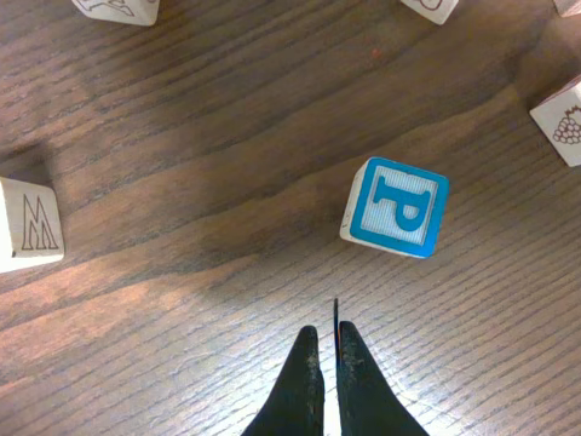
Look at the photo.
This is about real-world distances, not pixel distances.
[request] Between point (441,104) and point (241,400), how far is it? Round it.
[reply] 15 cm.
[request] What is the depth value of point (281,47)? Round it.
[reply] 17 cm.
[request] Camera-to-point (136,345) range? Round it.
[reply] 16 cm.
[request] Please tell me the depth of point (199,90) as seen from the camera. Round it.
[reply] 17 cm.
[request] Depth to point (561,406), please. Round it.
[reply] 16 cm.
[request] please estimate depth for point (241,400)
Round it.
[reply] 16 cm.
